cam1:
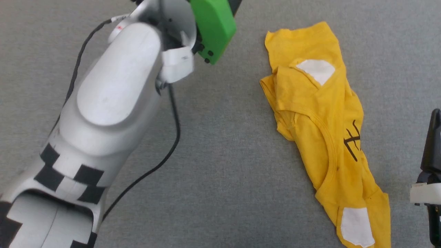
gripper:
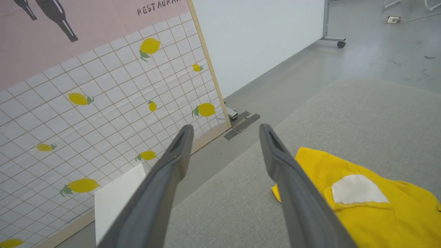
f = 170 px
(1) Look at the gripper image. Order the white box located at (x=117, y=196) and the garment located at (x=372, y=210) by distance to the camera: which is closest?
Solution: garment
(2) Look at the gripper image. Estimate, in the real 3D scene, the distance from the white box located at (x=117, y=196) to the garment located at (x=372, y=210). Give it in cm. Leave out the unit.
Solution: 77.1
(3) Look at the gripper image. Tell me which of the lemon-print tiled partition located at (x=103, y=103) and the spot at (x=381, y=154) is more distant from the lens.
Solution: lemon-print tiled partition located at (x=103, y=103)
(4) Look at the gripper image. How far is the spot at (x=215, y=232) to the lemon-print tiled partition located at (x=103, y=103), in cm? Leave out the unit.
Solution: 54.6
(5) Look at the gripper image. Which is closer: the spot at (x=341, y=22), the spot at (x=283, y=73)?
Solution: spot at (x=283, y=73)
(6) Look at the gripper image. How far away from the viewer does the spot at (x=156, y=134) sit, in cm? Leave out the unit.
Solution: 73.7
